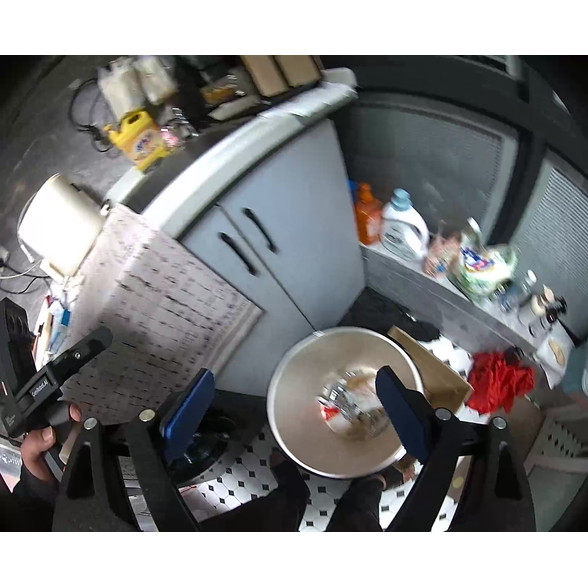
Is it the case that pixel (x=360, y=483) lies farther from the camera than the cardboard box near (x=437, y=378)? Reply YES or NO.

YES.

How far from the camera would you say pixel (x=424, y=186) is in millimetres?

That's 508 mm.

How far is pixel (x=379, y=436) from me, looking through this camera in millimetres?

It's 404 mm away.

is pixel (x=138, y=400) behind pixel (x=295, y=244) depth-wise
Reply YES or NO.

NO.

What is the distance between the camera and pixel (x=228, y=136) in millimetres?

It's about 334 mm away.

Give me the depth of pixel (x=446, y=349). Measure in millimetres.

About 856 mm from the camera.

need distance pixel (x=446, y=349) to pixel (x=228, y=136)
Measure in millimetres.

roughly 1113 mm

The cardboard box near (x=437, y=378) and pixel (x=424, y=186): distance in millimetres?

Around 577 mm, point to point.

